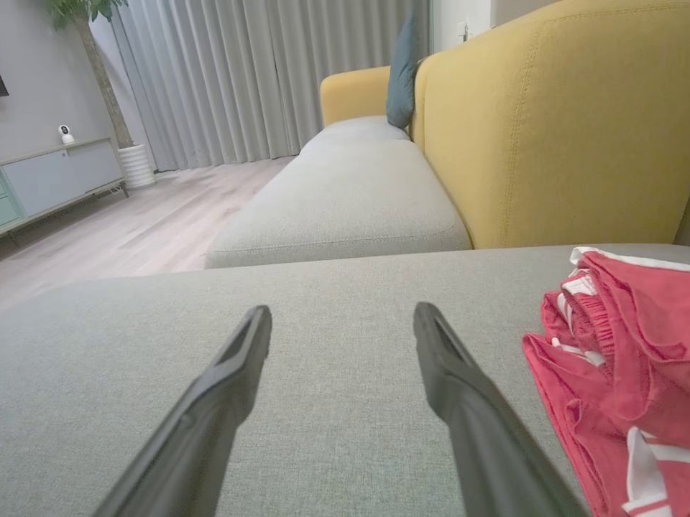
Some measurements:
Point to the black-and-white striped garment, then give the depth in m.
Black-and-white striped garment not found.
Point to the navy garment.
No navy garment in this image.
